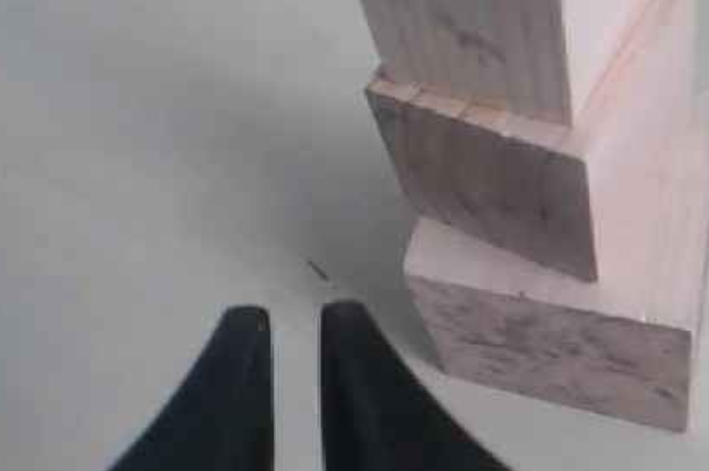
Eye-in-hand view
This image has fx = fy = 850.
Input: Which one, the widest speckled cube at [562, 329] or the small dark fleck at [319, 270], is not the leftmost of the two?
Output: the widest speckled cube
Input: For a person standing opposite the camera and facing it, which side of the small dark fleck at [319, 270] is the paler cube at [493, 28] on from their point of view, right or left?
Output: left
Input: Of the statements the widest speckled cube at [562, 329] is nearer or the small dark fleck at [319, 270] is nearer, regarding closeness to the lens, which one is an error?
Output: the small dark fleck is nearer
